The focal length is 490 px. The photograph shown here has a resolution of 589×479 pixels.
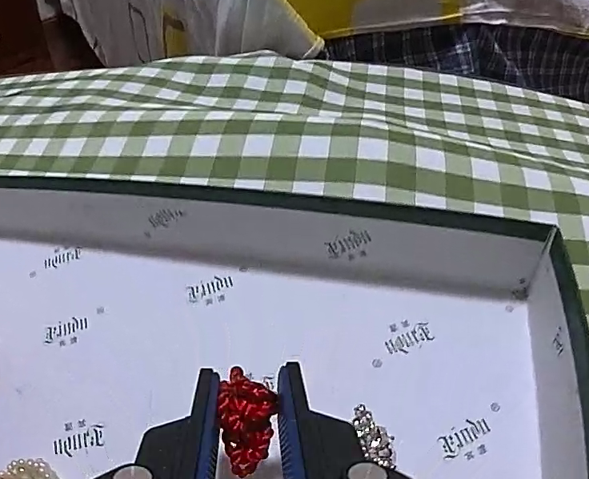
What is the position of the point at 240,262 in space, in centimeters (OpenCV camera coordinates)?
(-2.2, 0.9, 19.6)

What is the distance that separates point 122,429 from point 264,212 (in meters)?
0.092

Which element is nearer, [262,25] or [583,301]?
[583,301]

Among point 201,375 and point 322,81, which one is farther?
point 322,81

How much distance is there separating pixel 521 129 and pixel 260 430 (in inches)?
11.77

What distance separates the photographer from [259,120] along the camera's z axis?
0.260 metres

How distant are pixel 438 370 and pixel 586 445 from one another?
0.198 feet

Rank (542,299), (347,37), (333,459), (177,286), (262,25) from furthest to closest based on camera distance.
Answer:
(347,37), (262,25), (177,286), (542,299), (333,459)

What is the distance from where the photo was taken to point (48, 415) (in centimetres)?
14.6

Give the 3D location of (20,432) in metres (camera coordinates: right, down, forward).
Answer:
(-0.093, 0.066, 0.140)

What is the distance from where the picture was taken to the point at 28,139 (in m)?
0.278

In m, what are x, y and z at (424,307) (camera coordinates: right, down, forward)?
(0.049, 0.025, 0.178)

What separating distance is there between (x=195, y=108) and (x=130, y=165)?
0.204 ft

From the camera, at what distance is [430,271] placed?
0.596 feet

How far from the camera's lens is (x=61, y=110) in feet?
0.977

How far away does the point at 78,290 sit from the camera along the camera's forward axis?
7.37 inches

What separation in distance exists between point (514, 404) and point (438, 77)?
290 millimetres

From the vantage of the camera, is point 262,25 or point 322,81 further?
point 262,25

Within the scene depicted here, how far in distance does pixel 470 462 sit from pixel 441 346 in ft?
0.145

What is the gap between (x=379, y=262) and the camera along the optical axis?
184mm

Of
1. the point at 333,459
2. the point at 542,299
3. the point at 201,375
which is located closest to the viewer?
the point at 333,459

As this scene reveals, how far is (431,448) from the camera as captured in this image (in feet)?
0.454

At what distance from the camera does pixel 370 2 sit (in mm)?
415
